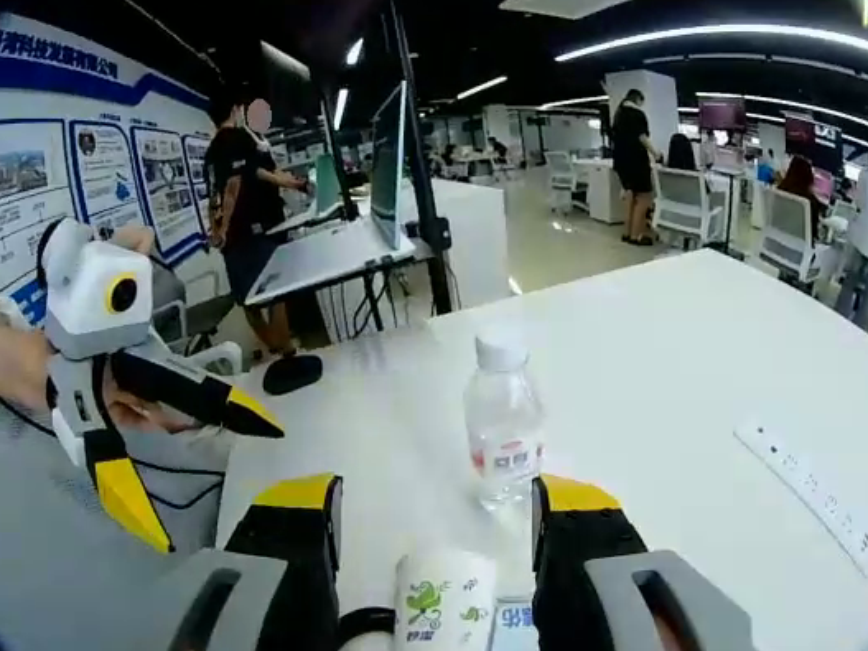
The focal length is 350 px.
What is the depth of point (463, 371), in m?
0.468
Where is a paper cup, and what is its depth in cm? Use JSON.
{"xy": [443, 585], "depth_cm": 16.4}
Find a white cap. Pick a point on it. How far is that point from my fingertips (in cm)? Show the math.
Where the fingertips would meet: pixel (461, 468), depth ≈ 12.8 cm
White cap: pixel (499, 346), depth ≈ 20.0 cm
Ahead = object depth - fingertip depth = 20.0 - 12.8 = 7.2 cm
Right of the fingertips ≈ 2.8 cm
Down from the fingertips ≈ -4.4 cm
Distance = √(ahead² + right² + down²) = √(7.2² + 2.8² + (-4.4)²) = 8.9 cm
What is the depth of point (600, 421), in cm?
34.6
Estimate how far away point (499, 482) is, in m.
0.239
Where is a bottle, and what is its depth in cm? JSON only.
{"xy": [503, 404], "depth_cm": 21.5}
